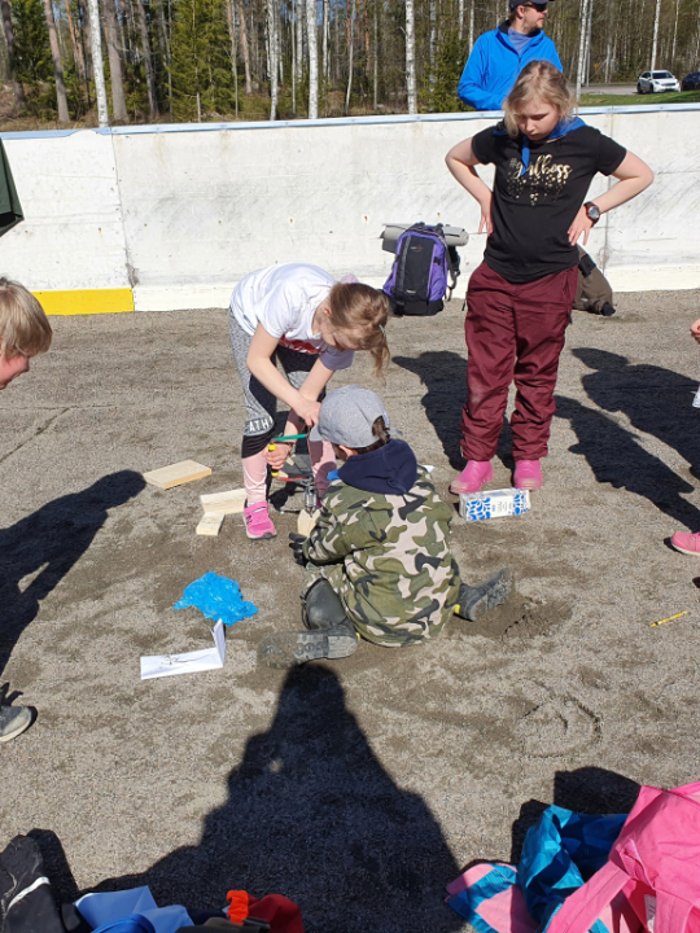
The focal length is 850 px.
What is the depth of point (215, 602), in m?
3.781
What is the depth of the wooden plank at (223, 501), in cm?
463.3
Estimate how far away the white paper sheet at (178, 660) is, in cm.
337.7
